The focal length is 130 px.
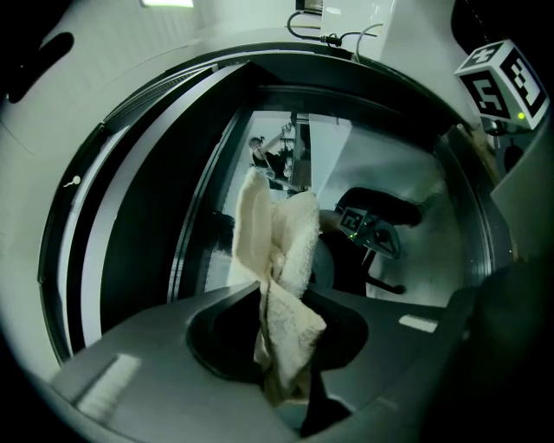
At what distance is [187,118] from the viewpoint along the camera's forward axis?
117mm

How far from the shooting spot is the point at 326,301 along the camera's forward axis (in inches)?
2.54

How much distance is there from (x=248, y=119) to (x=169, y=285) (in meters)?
0.408

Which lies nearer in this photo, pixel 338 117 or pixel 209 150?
pixel 209 150

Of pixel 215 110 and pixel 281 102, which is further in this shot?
pixel 281 102

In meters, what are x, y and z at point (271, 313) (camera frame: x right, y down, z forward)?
(-0.004, 0.065, 0.078)

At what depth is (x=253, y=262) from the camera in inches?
3.80

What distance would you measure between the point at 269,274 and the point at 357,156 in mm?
634

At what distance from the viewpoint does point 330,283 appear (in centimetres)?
51.2

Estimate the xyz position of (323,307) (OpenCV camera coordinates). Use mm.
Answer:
(28, 53, 67)

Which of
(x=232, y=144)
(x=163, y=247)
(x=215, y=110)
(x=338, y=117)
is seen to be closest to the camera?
(x=163, y=247)

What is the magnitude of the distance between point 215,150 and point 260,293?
0.718 feet

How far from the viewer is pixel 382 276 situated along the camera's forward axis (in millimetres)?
770

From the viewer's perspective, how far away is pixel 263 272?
9.4 cm

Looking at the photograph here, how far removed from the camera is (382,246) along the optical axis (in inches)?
11.55

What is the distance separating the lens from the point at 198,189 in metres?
0.168

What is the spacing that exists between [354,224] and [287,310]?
33.7cm

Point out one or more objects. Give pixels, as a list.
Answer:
- cloth [280, 259]
